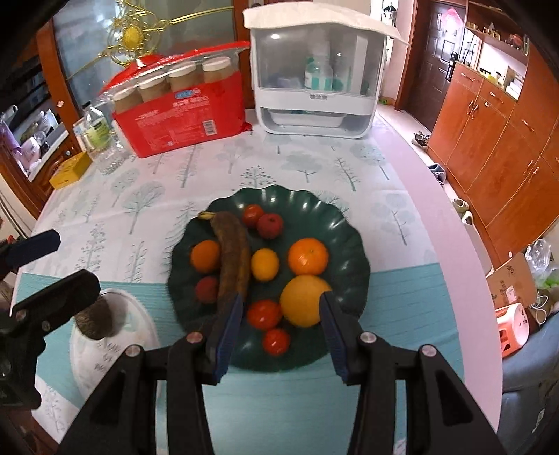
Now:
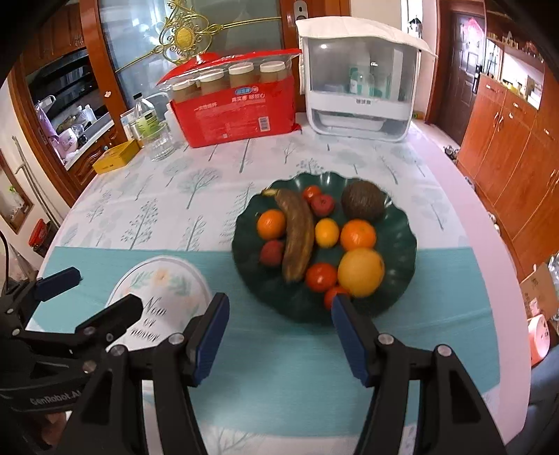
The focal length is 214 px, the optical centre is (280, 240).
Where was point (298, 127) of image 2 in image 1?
[248, 126]
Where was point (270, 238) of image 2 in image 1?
[205, 273]
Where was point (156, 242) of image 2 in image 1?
[105, 273]
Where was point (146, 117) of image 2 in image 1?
[95, 127]
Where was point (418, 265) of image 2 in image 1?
[372, 290]
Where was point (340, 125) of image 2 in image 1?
[294, 123]
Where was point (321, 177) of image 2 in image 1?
[264, 193]
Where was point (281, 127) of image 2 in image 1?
[228, 129]
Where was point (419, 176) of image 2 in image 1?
[381, 179]
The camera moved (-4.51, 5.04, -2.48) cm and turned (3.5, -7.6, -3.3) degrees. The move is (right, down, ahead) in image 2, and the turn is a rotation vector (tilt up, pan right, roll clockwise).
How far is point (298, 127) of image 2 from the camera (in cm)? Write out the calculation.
Same point in image 1: (248, 126)
Lens distortion: too large to triangulate
Estimated depth ≈ 49.1 cm
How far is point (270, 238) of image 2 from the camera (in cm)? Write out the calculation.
Same point in image 1: (205, 273)
Lens distortion: small
Without the rotation = (205, 273) rotated by (-3.5, 7.6, 3.3) degrees = (233, 282)
Disparity in y = 282 - 238 = 44 px
Pixels from centre = 282 - 240 = 42 px
Depth = (focal length * move down - pixels from centre * move ahead) / disparity = (214 * 5.04 - 42 * (-2.48)) / 44 = (1078.56 - (-104.16)) / 44 = 1182.72 / 44 = 26.9 cm
